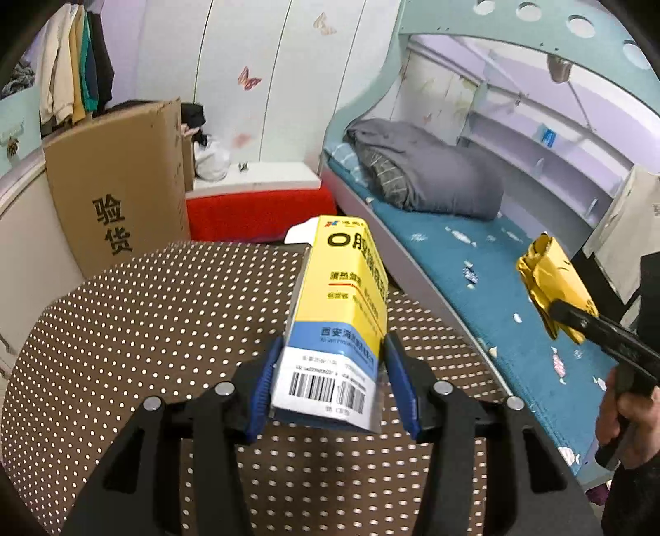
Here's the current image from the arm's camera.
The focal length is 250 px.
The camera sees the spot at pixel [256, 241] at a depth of 50.7 inches.
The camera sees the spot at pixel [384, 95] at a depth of 48.9 inches.
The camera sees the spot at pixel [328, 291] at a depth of 3.8 inches.
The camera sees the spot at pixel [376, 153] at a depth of 43.3 inches.
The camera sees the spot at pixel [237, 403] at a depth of 2.7 inches.
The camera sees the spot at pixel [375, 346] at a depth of 4.2 inches.
